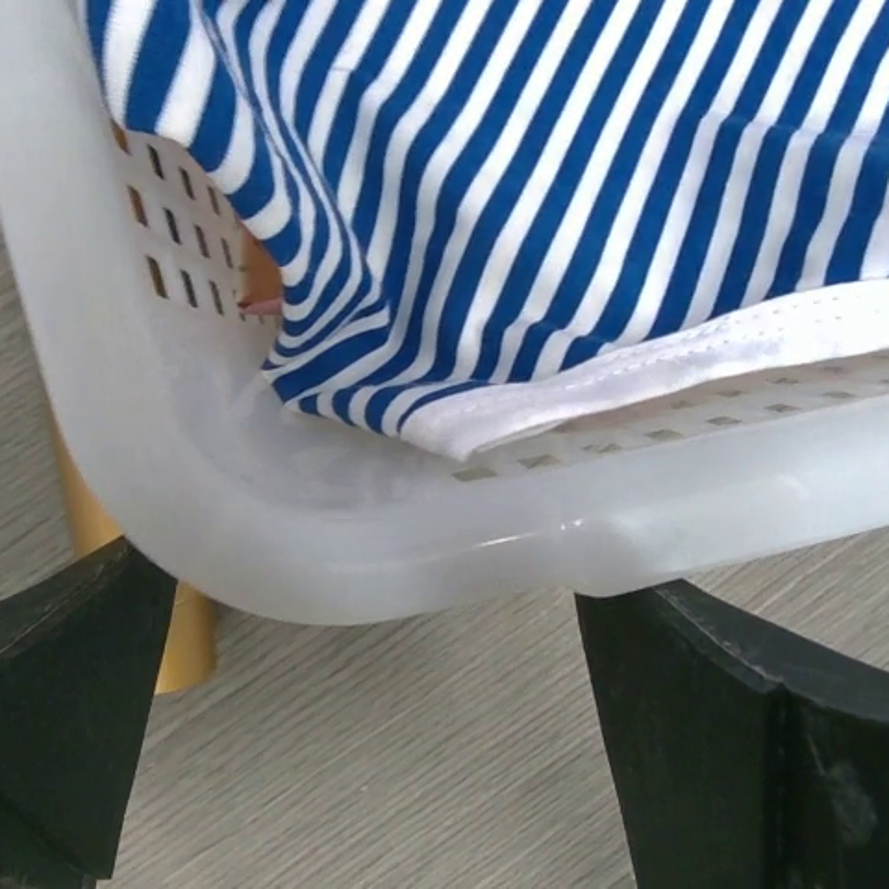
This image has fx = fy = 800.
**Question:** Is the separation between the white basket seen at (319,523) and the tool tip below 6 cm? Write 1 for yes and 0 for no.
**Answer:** 1

